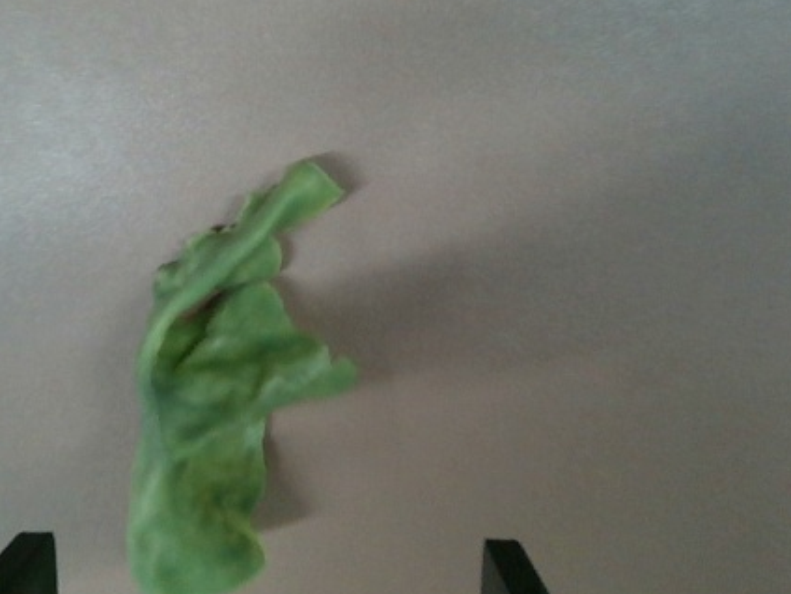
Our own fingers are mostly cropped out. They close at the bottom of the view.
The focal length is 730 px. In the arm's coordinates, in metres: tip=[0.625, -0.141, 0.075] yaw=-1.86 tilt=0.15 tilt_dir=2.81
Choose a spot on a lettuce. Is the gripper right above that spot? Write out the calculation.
Lettuce: at (224, 357)
Going straight down, the gripper lands at: (285, 431)
Offset right in the picture ≈ -0.016 m
Offset up in the picture ≈ 0.035 m
Picture right, in the arm's axes = (cos(yaw), sin(yaw)) = (cos(-1.86), sin(-1.86)) = (-0.285, -0.958)
Picture up, in the arm's axes = (-sin(yaw), cos(yaw)) = (0.958, -0.285)
Move = offset right * picture right + offset up * picture up = -0.016 * (-0.285, -0.958) + 0.035 * (0.958, -0.285) = (0.038, 0.005) m
Goal = tip + move = (0.625, -0.141) + (0.038, 0.005) = (0.663, -0.136) m
Distance to move = sqrt(0.038^2 + 0.005^2) = 0.038 m
Lined up (within 0.02 m)? 0.038 >= 0.02, so no
